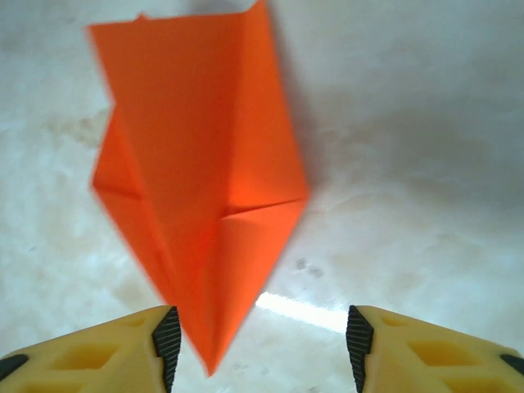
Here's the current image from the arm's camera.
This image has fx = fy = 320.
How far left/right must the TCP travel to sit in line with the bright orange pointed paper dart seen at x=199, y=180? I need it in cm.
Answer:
left 3.2
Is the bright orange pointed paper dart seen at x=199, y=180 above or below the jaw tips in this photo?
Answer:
above
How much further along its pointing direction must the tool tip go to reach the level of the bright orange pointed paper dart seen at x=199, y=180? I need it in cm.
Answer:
8.1
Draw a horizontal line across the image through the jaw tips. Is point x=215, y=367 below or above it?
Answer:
below
